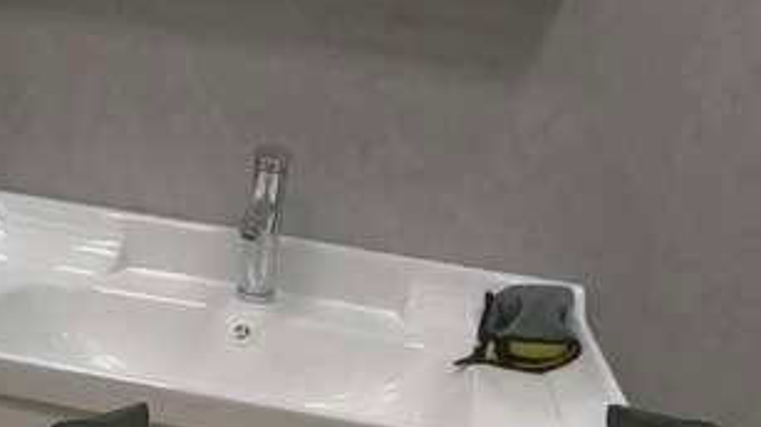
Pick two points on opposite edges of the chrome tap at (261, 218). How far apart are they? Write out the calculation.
Actual span ≈ 19.4 cm
Edges: (252, 302), (271, 144)
Span in pixels = √((271 - 252)² + (302 - 144)²) = 159 px
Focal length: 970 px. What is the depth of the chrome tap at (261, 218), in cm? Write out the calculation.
Depth = focal length · actual span / span in pixels = 970 · 19.4 / 159 = 118.4 cm
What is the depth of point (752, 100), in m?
1.14
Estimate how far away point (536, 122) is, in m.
1.18
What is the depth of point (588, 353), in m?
1.03
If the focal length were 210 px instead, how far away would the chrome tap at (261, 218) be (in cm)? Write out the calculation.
Depth = focal length · actual span / span in pixels = 210 · 19.4 / 159 = 25.6 cm
